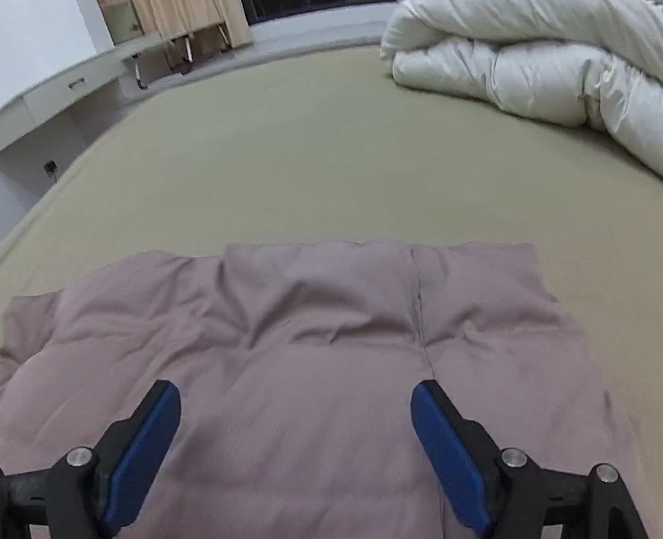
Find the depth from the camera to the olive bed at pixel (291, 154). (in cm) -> Approx. 49.3 centimetres
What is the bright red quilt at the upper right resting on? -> The quilt is white, and it's on the bed.
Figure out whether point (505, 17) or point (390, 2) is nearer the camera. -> Point (505, 17)
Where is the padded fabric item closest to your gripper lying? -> It is lying on top of the bed.
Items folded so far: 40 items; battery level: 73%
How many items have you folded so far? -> 40 items
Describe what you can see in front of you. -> A mauve padded fabric item lies spread out on a bed with a yellowish-beige cover, with my two blue-padded gripper fingers above it. A puffy white quilt is bunched at the upper right. In the background at the upper left there is a white surface with a drawer and some light wood.
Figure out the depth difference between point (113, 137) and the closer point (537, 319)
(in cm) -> Approx. 66.2 centimetres
